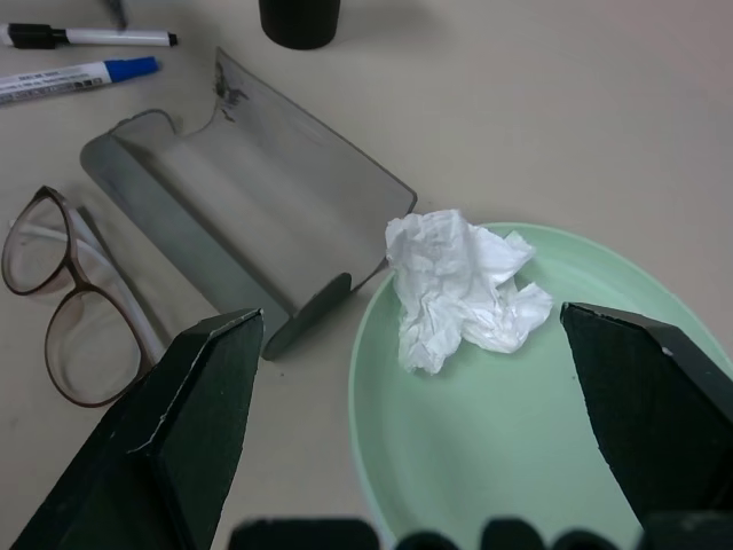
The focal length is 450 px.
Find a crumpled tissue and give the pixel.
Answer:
[462,285]

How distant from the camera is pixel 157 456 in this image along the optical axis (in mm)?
54

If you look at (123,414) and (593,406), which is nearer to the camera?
(123,414)

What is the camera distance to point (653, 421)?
0.067 m

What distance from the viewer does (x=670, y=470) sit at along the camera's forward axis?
0.064 m

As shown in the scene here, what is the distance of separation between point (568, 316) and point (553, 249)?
124 millimetres

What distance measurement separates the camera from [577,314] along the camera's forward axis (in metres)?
0.088

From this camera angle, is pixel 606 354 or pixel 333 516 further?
pixel 333 516

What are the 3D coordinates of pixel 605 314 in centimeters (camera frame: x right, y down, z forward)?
(4.3, 0.7, 7.9)

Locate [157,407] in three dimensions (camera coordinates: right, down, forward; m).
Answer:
(-0.026, 0.017, 0.058)

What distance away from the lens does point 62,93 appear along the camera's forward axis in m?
0.229

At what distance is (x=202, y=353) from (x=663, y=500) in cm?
7.1

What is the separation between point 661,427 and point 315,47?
0.277 metres

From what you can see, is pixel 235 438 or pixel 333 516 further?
pixel 333 516

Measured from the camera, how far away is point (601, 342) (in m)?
0.079

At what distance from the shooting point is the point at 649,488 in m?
0.068

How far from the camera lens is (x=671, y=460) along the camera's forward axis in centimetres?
6.3

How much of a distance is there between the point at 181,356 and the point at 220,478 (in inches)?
0.83
